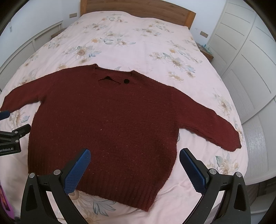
**I'd like to know which is nearer the camera: the small bedside table at (206, 53) or the dark red knitted sweater at (110, 124).
a: the small bedside table
b: the dark red knitted sweater**
b: the dark red knitted sweater

**Need depth of the point at (157, 155) from the camera.
a: 192 millimeters
b: 275 millimeters
c: 394 millimeters**
b: 275 millimeters

**How much further from the lens than the point at (152, 148) is the point at (71, 89)?
a: 28 millimeters
b: 51 millimeters
c: 15 millimeters**
b: 51 millimeters

**How far is the dark red knitted sweater at (110, 124) to the small bedside table at (206, 53)?
a: 3491 millimeters
b: 1880 millimeters**
b: 1880 millimeters

